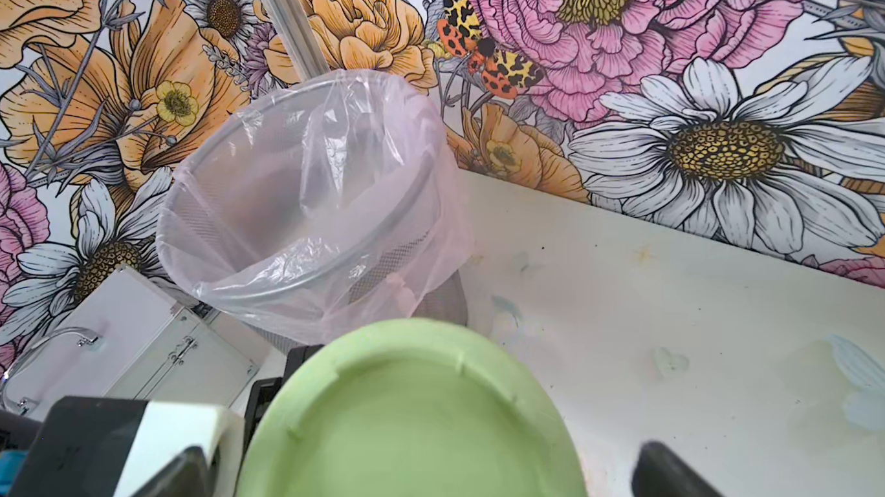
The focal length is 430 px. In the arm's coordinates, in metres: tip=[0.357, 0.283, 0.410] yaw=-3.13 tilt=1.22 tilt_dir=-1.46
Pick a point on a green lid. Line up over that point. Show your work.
Green lid: pixel (413, 478)
Where the gripper would land: (435, 476)
Error right in the image ≈ -0.006 m
Error up in the image ≈ 0.000 m
Image right, in the arm's axes = (cos(yaw), sin(yaw)) = (cos(-3.13), sin(-3.13)) = (-1.000, -0.012)
Image up, in the arm's axes = (-sin(yaw), cos(yaw)) = (0.012, -1.000)
Move = error right * image right + error up * image up = -0.006 * (-1.000, -0.012) + 0.000 * (0.012, -1.000) = (0.006, 0.000) m
New position = tip + move = (0.357, 0.283) + (0.006, 0.000) = (0.363, 0.283) m
Distance to move = sqrt(0.006^2 + 0.000^2) = 0.006 m
Lined up before moving (within 0.02 m)? 0.006 < 0.02, so yes
